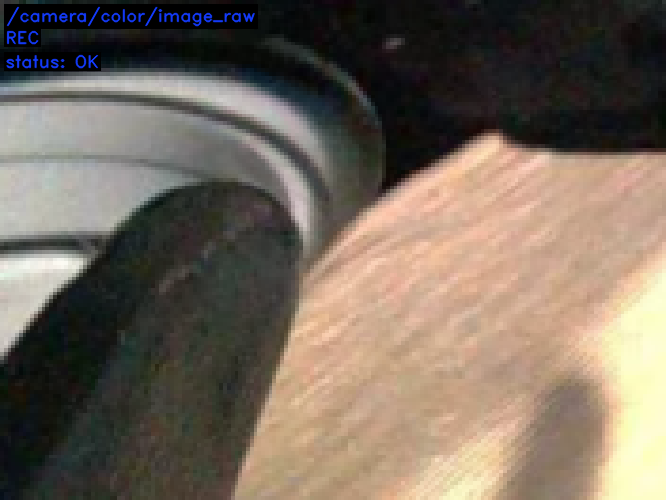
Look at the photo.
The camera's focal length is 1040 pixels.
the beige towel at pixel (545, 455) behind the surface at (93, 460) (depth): 10 cm.
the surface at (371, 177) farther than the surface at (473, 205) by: 13 cm.
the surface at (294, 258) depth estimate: 11 cm.
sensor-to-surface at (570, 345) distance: 19 cm.
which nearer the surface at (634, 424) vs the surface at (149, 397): The surface at (149, 397).
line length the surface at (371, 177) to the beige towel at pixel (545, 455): 24 cm.
